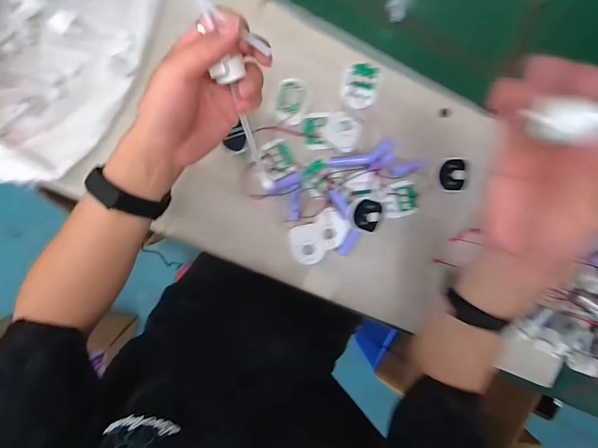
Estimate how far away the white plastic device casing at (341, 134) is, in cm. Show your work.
Opposite edges: (325, 123), (358, 141)
Actual size ≈ 5.0 cm
Size in the image = √((358 - 325)² + (141 - 123)²) = 38 px
Focal length ≈ 340 px
Depth = focal length · actual size / size in the image = 340 · 5.0 / 38 = 44.7 cm
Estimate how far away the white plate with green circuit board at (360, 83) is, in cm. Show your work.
Opposite edges: (360, 62), (360, 109)
Actual size ≈ 6.3 cm
Size in the image = 109 - 62 = 47 px
Depth = focal length · actual size / size in the image = 340 · 6.3 / 47 = 45.6 cm
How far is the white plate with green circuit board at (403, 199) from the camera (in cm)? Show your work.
Opposite edges: (400, 180), (400, 217)
Actual size ≈ 5.2 cm
Size in the image = 217 - 180 = 37 px
Depth = focal length · actual size / size in the image = 340 · 5.2 / 37 = 47.8 cm
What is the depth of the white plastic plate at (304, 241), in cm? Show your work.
Opposite edges: (301, 225), (312, 264)
Actual size ≈ 5.7 cm
Size in the image = √((312 - 301)² + (264 - 225)²) = 41 px
Depth = focal length · actual size / size in the image = 340 · 5.7 / 41 = 47.3 cm
